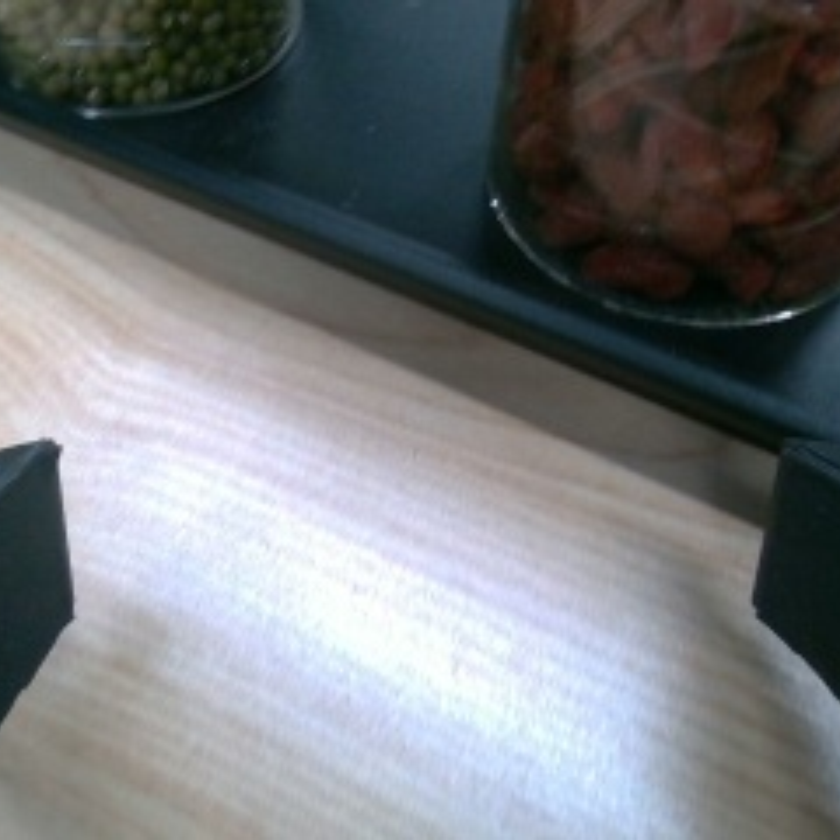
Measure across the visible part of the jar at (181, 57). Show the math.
True size ≈ 5.4 cm
Edge pixels: (1, 57), (281, 57)
Apparent size = 281 - 1 = 280 px
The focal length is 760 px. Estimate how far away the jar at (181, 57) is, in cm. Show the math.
Depth = focal length × true size / apparent size = 760 × 5.4 / 280 = 14.7 cm
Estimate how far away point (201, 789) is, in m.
0.095
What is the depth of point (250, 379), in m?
0.127
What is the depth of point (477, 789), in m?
0.094
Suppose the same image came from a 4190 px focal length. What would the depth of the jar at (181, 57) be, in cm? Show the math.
Depth = focal length × true size / apparent size = 4190 × 5.4 / 280 = 80.8 cm
